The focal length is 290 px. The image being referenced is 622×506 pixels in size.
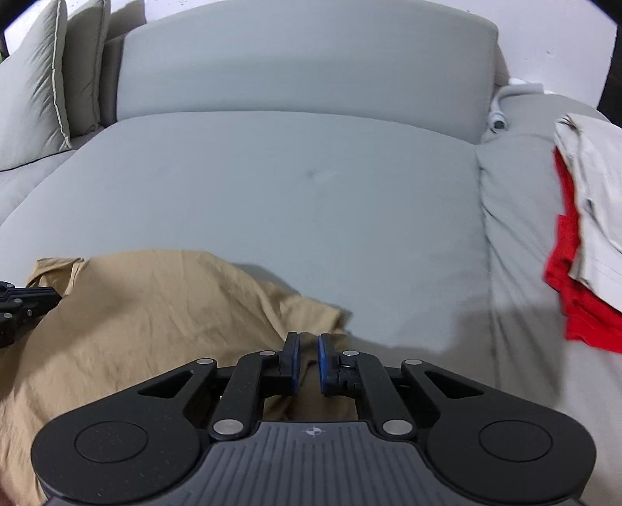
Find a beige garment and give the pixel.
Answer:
(155,311)

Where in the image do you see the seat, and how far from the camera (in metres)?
[272,195], 0.305 metres

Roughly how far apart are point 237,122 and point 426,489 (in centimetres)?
52.6

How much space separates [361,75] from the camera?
0.425 metres

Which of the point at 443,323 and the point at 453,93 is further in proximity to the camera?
the point at 453,93

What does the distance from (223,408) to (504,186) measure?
0.384 m

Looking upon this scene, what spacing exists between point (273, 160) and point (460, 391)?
1.141 feet

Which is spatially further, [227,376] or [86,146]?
[86,146]

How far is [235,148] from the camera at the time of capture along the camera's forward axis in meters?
0.380

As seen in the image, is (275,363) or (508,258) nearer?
(275,363)

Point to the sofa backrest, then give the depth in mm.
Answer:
(303, 66), 437 mm

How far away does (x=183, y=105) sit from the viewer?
523mm

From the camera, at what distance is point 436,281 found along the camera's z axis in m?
0.236

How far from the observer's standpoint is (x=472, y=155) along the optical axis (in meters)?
0.388

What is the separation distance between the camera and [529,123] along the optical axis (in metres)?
0.330

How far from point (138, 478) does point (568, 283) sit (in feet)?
0.933

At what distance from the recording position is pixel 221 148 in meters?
0.382

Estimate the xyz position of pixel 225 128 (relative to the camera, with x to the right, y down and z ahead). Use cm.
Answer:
(-15.6, -23.9, 43.1)

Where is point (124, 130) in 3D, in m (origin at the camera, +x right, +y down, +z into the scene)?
(-0.440, -0.319, 0.496)

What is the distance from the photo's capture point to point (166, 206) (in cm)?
30.0
